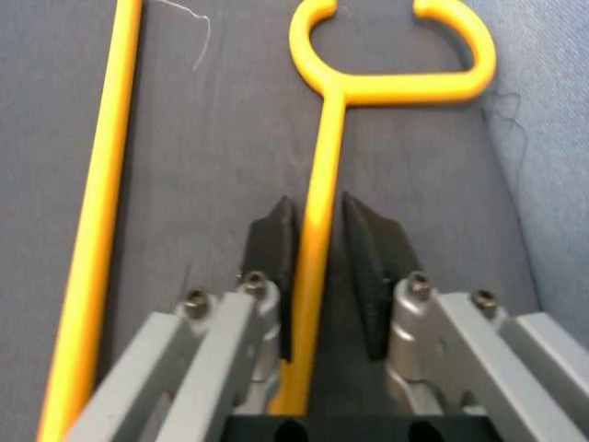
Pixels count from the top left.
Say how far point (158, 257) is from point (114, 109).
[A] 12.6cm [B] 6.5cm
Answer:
[B]
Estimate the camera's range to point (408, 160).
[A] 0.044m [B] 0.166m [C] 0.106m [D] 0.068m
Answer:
[B]
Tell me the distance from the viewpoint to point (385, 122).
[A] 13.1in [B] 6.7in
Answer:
[B]
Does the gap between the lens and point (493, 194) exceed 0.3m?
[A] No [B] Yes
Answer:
[A]
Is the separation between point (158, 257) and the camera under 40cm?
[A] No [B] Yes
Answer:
[B]
